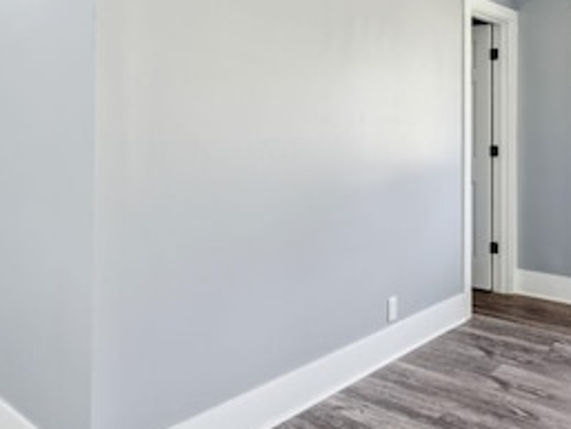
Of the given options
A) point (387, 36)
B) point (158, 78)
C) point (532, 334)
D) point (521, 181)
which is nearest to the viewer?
point (158, 78)

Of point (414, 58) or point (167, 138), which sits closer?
point (167, 138)

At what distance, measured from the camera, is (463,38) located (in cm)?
407

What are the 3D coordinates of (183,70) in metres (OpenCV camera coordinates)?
(-0.39, -0.55, 2.27)

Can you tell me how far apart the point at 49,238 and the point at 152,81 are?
2.28 ft

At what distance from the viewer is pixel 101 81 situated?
2.01m

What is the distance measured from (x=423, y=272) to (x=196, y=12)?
2.26 m

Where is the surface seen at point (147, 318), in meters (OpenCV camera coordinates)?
(-0.51, 0.36, 2.29)

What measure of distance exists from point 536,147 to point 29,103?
3.82 metres

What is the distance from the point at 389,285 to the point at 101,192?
1.97 meters

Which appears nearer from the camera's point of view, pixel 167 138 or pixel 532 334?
pixel 167 138

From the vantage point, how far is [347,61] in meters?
3.09

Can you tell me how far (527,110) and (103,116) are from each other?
373 centimetres

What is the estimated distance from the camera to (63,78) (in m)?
2.12

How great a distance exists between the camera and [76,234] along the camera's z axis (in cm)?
214

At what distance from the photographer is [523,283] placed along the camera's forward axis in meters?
4.99

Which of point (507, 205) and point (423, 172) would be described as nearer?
point (423, 172)

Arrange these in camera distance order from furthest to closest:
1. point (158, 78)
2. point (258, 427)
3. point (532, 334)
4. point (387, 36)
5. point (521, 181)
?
point (521, 181) → point (532, 334) → point (387, 36) → point (258, 427) → point (158, 78)

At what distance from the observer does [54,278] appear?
7.43 feet

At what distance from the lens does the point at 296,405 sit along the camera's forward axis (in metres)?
2.97

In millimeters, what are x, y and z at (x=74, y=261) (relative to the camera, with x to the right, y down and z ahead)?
(-743, 153, 2162)

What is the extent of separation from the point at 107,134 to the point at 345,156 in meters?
1.41

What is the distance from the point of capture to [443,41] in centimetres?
387
